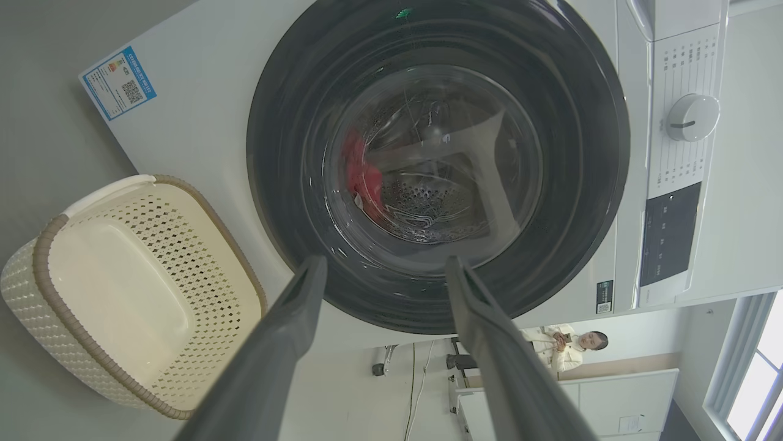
Q1. How much is the width of the blue sticker near (118, 83)? I need it in centimeters.
A1. 5.8

